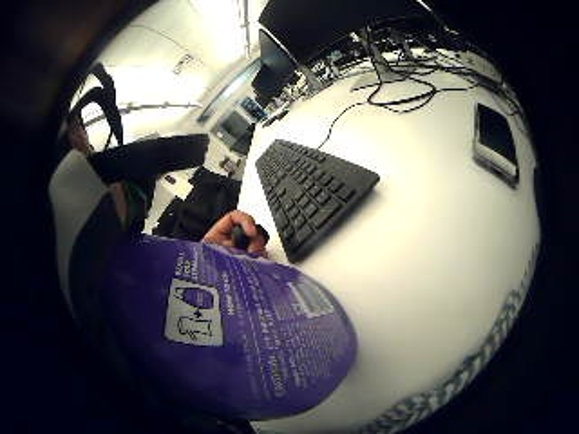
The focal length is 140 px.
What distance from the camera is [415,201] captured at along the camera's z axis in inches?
4.32

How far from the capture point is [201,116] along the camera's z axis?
2.212 m

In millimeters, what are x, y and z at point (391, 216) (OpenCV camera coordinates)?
(101, 7, 122)

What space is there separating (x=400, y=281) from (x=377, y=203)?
0.086 meters

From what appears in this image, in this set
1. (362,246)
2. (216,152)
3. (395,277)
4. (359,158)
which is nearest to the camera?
(395,277)

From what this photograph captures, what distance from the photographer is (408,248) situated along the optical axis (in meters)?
0.096

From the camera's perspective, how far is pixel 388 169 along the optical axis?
149 mm

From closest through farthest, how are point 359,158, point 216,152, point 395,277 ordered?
point 395,277, point 359,158, point 216,152

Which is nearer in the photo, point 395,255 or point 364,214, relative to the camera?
point 395,255

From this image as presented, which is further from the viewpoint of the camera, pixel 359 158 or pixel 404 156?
pixel 359 158

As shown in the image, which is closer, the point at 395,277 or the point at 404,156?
the point at 395,277

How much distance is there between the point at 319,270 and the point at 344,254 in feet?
0.111

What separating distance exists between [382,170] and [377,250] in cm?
10.3

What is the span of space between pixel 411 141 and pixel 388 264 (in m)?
0.171

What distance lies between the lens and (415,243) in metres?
0.093

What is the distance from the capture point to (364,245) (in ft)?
0.415

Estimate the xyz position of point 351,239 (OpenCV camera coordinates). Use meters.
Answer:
(0.062, 0.033, 0.138)

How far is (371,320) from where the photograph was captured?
3.25 inches

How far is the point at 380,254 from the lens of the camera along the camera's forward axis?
4.39 inches

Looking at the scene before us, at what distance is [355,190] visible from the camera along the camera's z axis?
14.7 cm

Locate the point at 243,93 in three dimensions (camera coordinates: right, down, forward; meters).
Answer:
(-1.047, -2.409, 2.160)

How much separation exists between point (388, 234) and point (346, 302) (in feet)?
0.253
